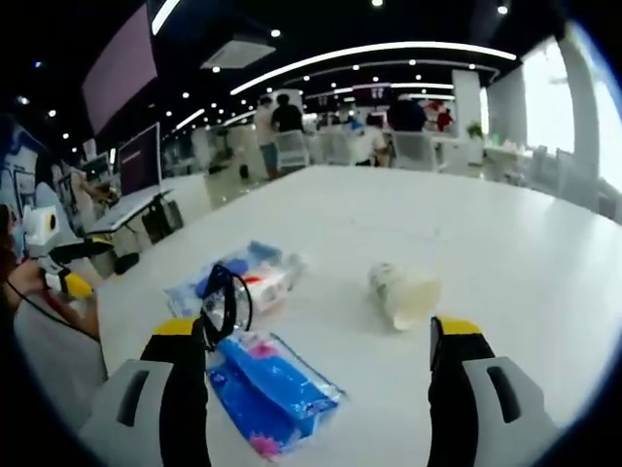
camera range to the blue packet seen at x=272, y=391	0.135 metres.
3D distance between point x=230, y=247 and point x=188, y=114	5.650 metres.
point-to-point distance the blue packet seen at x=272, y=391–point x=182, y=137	5.747 metres.
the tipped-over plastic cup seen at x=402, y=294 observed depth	0.192 metres.
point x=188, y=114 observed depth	4.025 metres.
